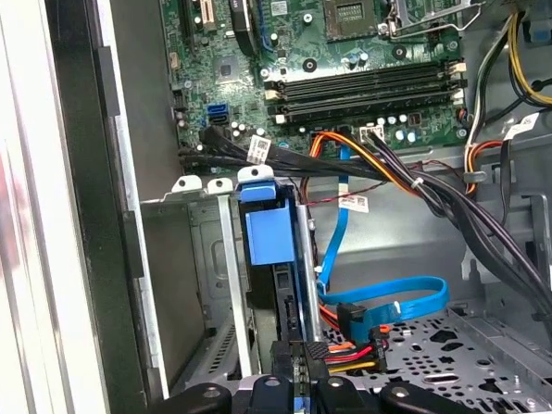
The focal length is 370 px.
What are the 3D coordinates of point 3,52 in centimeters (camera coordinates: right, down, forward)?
(-26.0, -14.7, 34.9)

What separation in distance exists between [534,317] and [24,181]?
1.399 feet

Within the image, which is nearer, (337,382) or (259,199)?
(337,382)

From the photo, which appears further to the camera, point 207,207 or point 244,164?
point 207,207

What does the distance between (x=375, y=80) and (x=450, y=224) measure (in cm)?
14.4

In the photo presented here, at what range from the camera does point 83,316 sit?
13.90 inches

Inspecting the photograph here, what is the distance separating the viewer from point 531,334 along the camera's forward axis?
10.05 inches

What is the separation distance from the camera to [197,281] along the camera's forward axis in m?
0.332

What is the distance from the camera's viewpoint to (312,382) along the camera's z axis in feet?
0.389

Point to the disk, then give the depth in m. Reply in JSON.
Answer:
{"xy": [269, 233], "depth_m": 0.179}

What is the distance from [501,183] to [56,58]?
26.8 centimetres

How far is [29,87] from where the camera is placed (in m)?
0.349

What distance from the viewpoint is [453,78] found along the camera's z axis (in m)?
0.306

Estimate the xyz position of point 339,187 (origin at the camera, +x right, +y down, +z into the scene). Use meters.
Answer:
(0.047, -0.014, 0.273)

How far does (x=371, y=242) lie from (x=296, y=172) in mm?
119

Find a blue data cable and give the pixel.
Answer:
(387, 301)

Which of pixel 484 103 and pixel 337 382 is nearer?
pixel 337 382

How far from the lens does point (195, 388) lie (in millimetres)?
107

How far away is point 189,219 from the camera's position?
336mm
